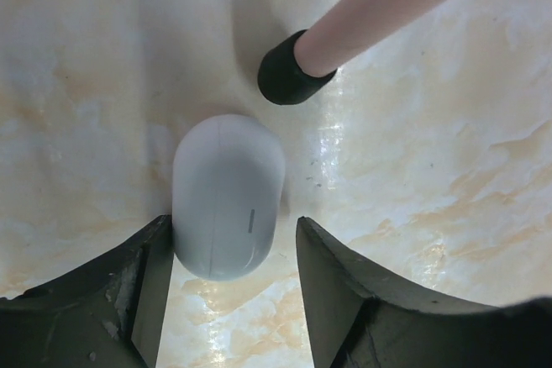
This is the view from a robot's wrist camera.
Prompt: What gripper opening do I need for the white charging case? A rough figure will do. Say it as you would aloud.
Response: four centimetres

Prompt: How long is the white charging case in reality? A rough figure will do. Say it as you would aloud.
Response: six centimetres

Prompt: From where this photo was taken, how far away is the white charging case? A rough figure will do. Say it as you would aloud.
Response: twelve centimetres

